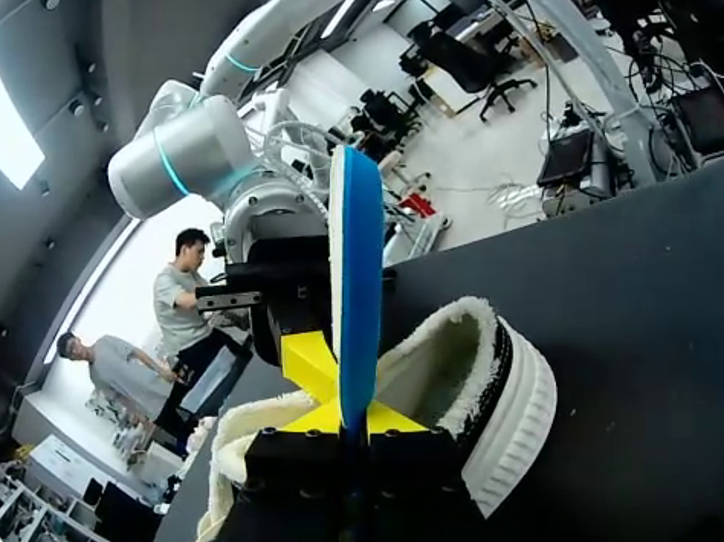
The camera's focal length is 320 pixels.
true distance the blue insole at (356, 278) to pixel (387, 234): 5.7ft.
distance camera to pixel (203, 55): 10.3ft.
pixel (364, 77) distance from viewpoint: 16.9ft.
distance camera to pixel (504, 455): 0.3ft.
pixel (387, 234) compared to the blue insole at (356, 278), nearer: The blue insole at (356, 278).
